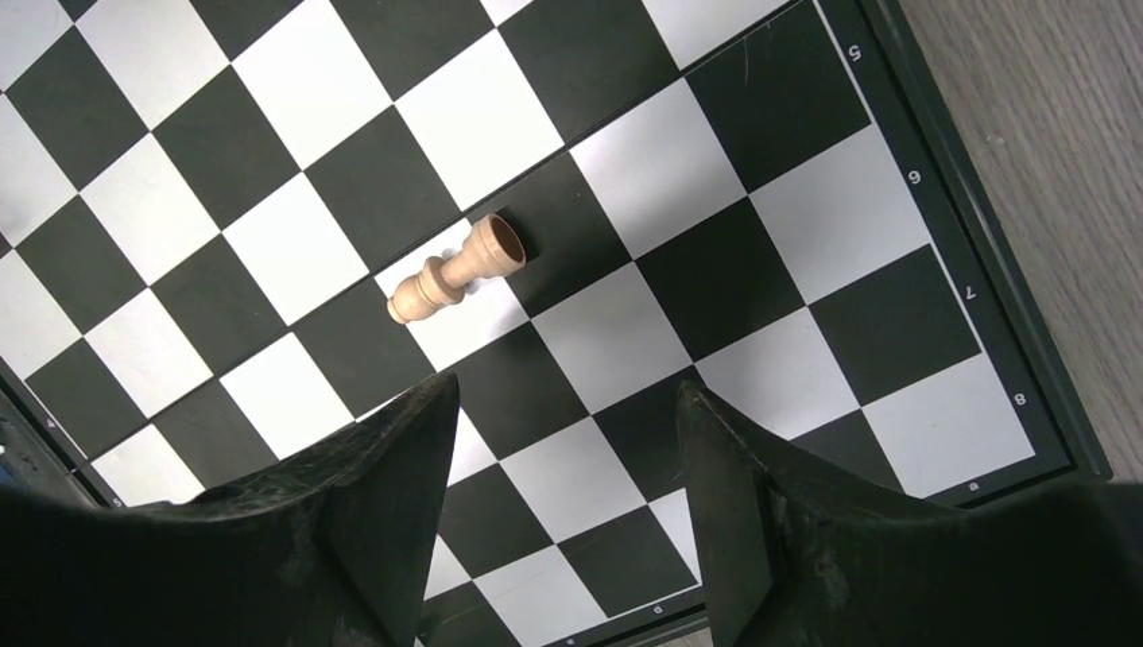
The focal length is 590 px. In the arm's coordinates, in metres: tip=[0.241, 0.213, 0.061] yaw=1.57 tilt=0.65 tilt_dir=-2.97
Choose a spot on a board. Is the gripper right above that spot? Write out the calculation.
Board: pixel (267, 148)
Spot straight below the gripper: (577, 358)
Offset right in the image ≈ -0.093 m
Offset up in the image ≈ 0.061 m
Image right, in the arm's axes = (cos(yaw), sin(yaw)) = (cos(1.57), sin(1.57)) = (0.001, 1.000)
Image up, in the arm's axes = (-sin(yaw), cos(yaw)) = (-1.000, 0.001)
Move = offset right · image right + offset up · image up = -0.093 · (0.001, 1.000) + 0.061 · (-1.000, 0.001) = (-0.061, -0.093) m
Goal = tip + move = (0.241, 0.213) + (-0.061, -0.093) = (0.180, 0.120) m
Distance to move = √((-0.061)² + (-0.093)²) = 0.111 m
Lined up (within 0.02 m)? 0.111 ≥ 0.02, so no
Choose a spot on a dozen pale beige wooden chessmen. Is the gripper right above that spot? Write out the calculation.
Dozen pale beige wooden chessmen: pixel (489, 256)
Spot straight below the gripper: (577, 358)
Offset right in the image ≈ -0.022 m
Offset up in the image ≈ 0.032 m
Image right, in the arm's axes = (cos(yaw), sin(yaw)) = (cos(1.57), sin(1.57)) = (0.001, 1.000)
Image up, in the arm's axes = (-sin(yaw), cos(yaw)) = (-1.000, 0.001)
Move = offset right · image right + offset up · image up = -0.022 · (0.001, 1.000) + 0.032 · (-1.000, 0.001) = (-0.032, -0.022) m
Goal = tip + move = (0.241, 0.213) + (-0.032, -0.022) = (0.209, 0.191) m
Distance to move = √((-0.032)² + (-0.022)²) = 0.039 m
Lined up (within 0.02 m)? 0.039 ≥ 0.02, so no
